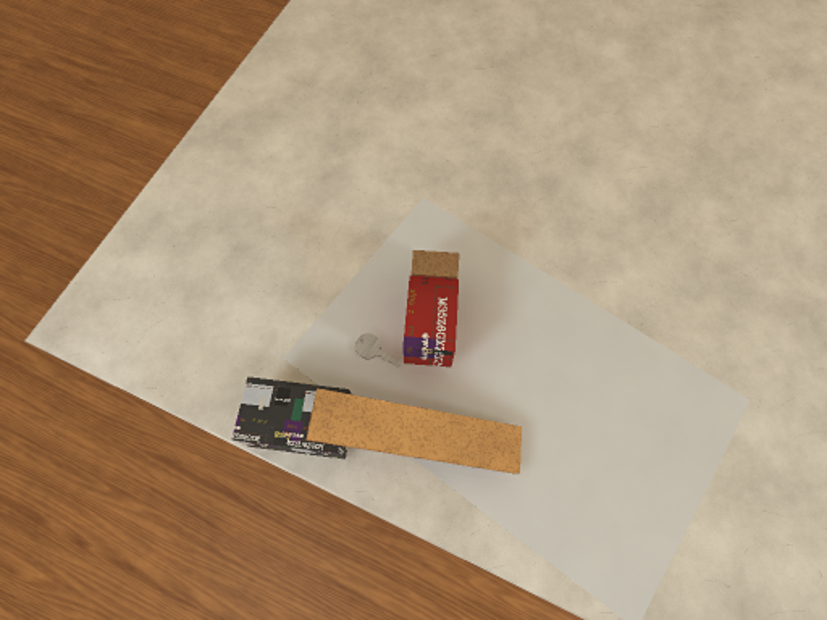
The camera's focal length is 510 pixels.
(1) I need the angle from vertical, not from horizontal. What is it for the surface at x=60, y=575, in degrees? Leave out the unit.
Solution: 90
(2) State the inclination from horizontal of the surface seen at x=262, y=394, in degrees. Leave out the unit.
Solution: 0
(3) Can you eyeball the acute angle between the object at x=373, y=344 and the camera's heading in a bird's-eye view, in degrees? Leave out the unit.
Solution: 56
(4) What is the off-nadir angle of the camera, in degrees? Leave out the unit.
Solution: 22
